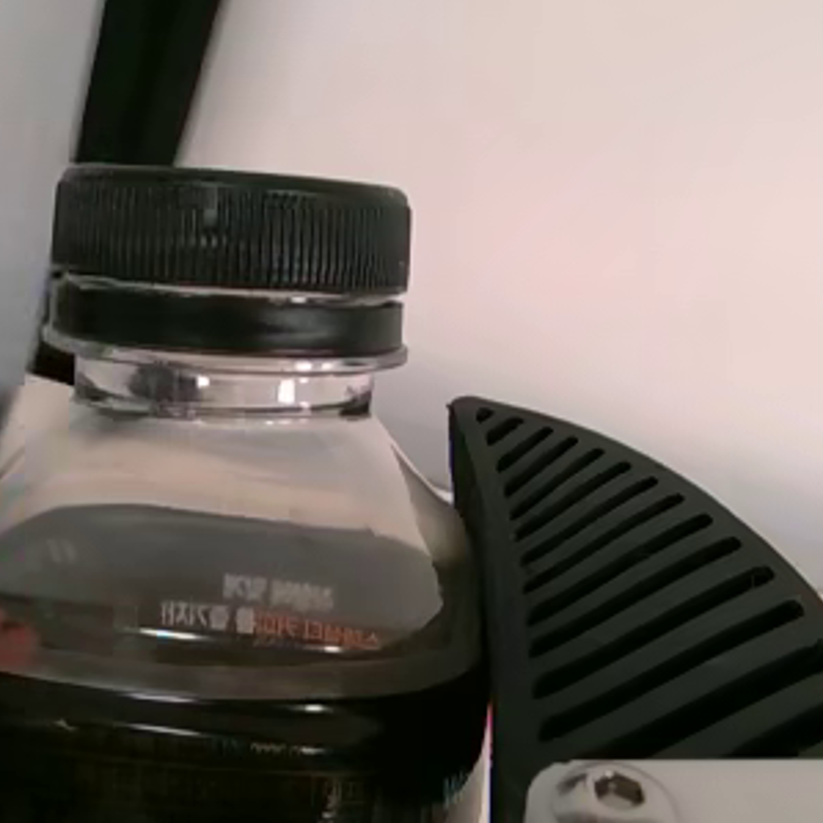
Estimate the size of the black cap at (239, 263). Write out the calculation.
Physical size ≈ 3.6 cm
Edges: (52, 249), (406, 276)
Apparent size = √((406 − 52)² + (276 − 249)²) = 355 px
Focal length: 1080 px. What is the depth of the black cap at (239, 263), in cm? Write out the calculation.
Distance = focal length × physical size / apparent size = 1080 × 3.6 / 355 = 11.0 cm
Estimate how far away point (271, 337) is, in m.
0.103
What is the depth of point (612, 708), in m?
0.083
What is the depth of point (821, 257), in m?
0.466
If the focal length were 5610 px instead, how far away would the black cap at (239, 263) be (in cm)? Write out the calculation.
Distance = focal length × physical size / apparent size = 5610 × 3.6 / 355 = 56.9 cm
